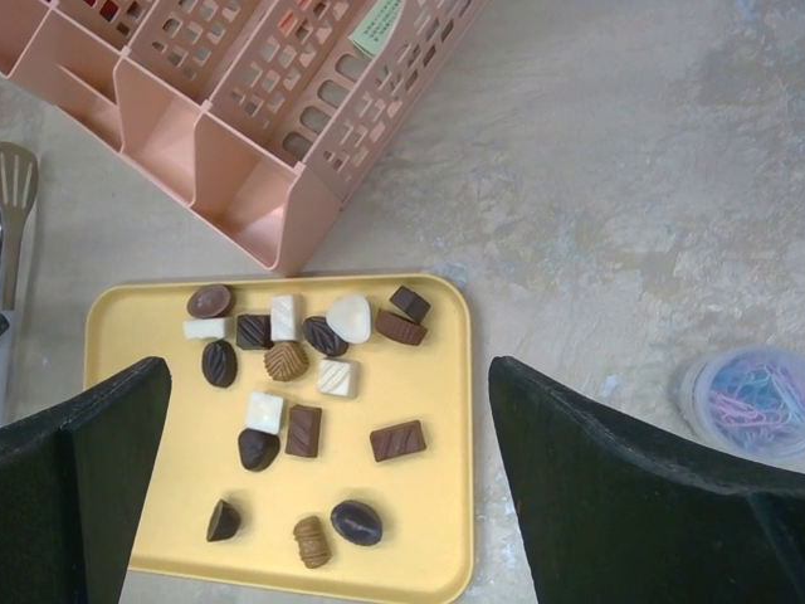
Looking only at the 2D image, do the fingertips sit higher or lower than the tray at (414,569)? Higher.
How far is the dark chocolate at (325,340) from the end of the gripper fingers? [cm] 23.4cm.
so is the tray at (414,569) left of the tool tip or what No.
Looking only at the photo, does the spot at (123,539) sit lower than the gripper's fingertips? Yes.
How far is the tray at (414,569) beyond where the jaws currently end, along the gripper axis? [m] 0.011m.
